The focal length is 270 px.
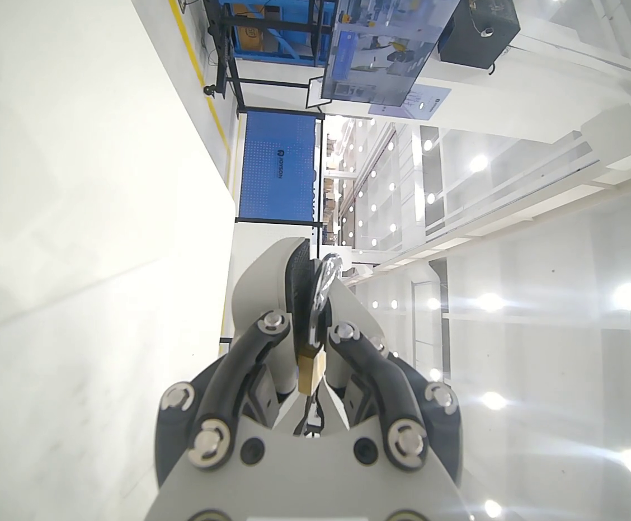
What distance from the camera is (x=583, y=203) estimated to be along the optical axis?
421.6 centimetres

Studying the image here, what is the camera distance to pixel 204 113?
223.9 centimetres

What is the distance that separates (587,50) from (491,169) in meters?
2.563

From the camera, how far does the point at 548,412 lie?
4.803 meters

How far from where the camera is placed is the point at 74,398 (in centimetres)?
18.5

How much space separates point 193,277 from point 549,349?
6732 millimetres

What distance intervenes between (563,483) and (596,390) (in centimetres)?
196.0

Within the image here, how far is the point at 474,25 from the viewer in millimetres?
2286

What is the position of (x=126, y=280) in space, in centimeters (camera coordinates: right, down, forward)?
(-17.7, 1.8, 24.4)

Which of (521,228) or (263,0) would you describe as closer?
(263,0)

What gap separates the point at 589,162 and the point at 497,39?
289.3 cm

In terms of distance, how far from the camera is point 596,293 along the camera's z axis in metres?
4.339

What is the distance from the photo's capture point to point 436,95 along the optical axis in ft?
10.231

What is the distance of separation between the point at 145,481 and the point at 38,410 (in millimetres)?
231

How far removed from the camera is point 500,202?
5.168 m

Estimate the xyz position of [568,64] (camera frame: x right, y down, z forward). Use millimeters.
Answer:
(3046, -2362, 2934)

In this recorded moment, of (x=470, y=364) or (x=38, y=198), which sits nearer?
(x=38, y=198)

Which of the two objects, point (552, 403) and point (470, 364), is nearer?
point (552, 403)

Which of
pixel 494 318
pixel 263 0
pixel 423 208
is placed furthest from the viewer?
pixel 423 208

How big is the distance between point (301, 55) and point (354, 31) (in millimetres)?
909

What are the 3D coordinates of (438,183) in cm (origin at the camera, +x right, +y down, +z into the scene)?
(289.1, -179.6, 624.7)

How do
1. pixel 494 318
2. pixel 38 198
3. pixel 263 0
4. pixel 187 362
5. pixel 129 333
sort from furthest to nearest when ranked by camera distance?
1. pixel 494 318
2. pixel 263 0
3. pixel 187 362
4. pixel 129 333
5. pixel 38 198

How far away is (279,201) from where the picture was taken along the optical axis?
131.30 inches
